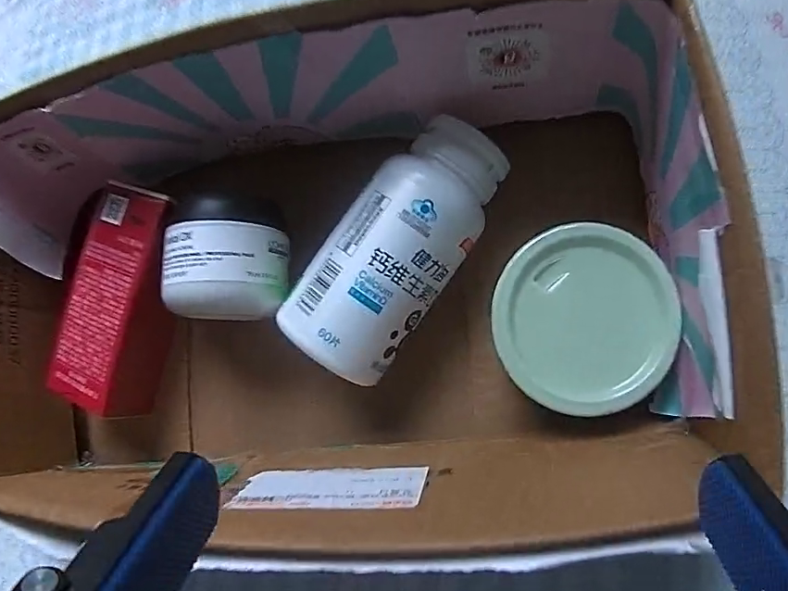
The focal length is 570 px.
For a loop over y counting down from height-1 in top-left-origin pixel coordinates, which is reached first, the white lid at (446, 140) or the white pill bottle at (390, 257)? The white pill bottle.
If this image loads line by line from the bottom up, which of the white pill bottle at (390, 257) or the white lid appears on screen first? The white pill bottle.
